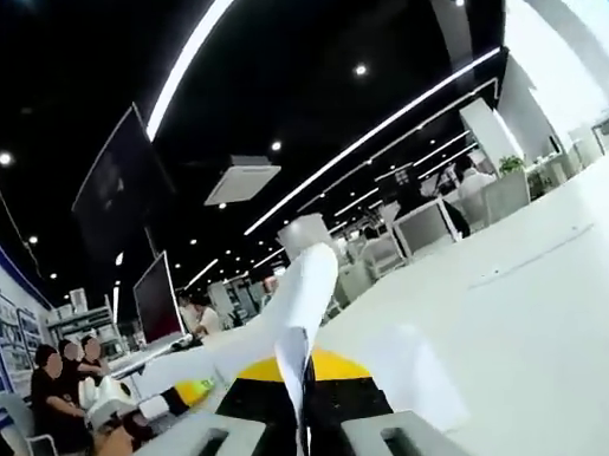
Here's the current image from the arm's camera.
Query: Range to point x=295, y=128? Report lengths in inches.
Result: Roughly 135.5 in
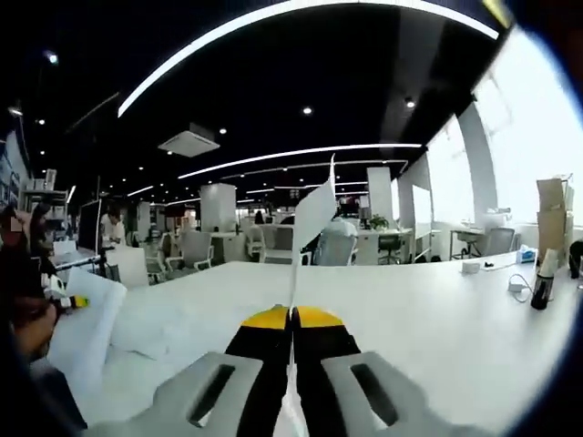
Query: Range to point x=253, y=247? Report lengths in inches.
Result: Roughly 146.9 in
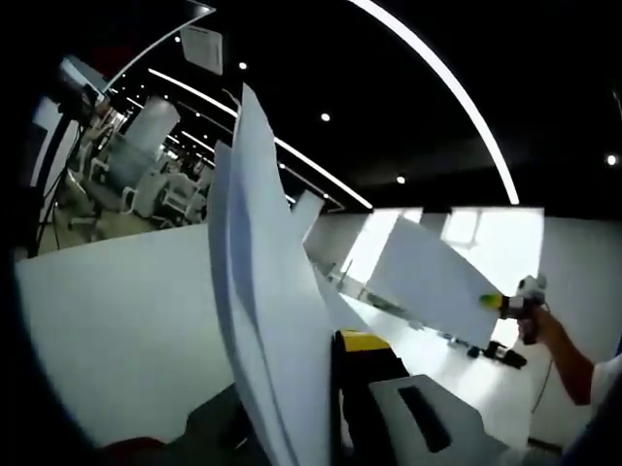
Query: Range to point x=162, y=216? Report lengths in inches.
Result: Roughly 101.3 in
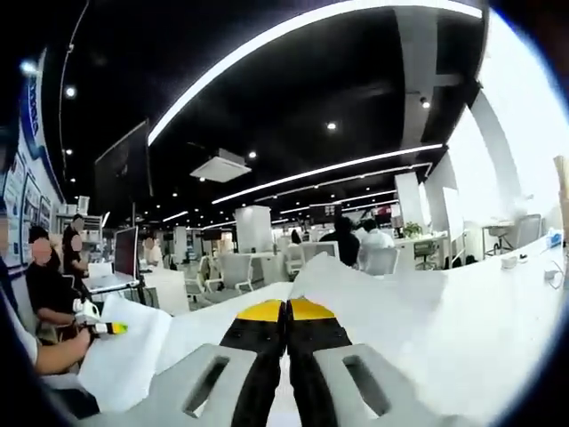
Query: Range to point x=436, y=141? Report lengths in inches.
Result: Roughly 114.8 in
